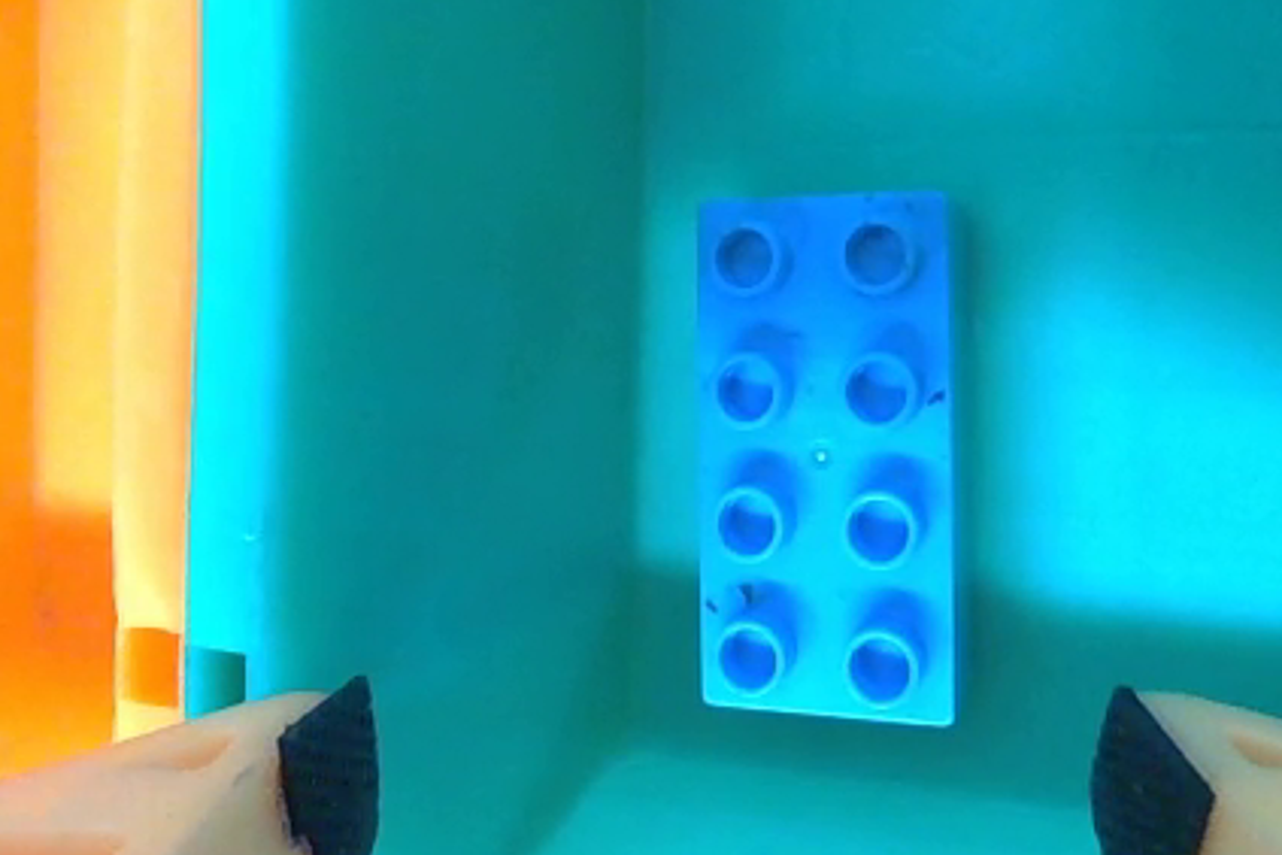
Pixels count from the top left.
(1) Find the true width of the blue lego. A rough figure will do. Answer in a sentence.
Solution: The real width of the blue lego is roughly 3 cm.
(2) Looking at this picture, how long is the blue lego? A rough figure will do. Answer in a sentence.
Solution: The span of the blue lego along its longest direction is 6 cm.
